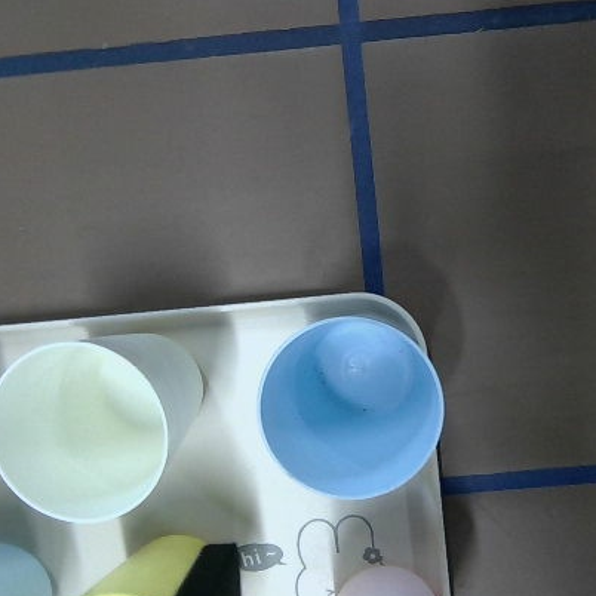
The blue cup at pixel (350, 389) width?
77 millimetres
Estimate depth: the blue cup at pixel (350, 389).
366 millimetres
What is the Euclidean distance between the blue cup at pixel (350, 389) and the tray at pixel (223, 491)?
90 millimetres
